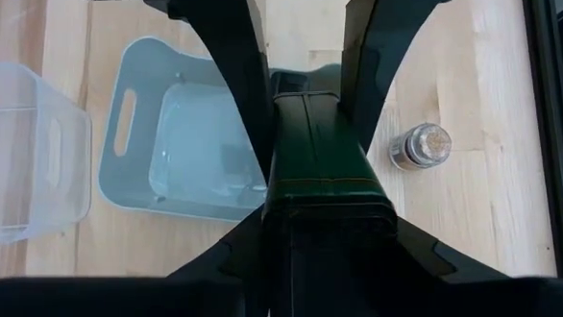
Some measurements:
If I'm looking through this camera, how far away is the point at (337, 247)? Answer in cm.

7.6 centimeters

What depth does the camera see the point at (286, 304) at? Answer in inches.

3.1 inches

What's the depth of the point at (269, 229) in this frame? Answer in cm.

7.4 centimeters

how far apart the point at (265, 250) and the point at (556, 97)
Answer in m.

0.396 meters

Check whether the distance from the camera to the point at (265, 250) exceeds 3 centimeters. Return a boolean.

true

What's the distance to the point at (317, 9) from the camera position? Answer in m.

0.347 meters

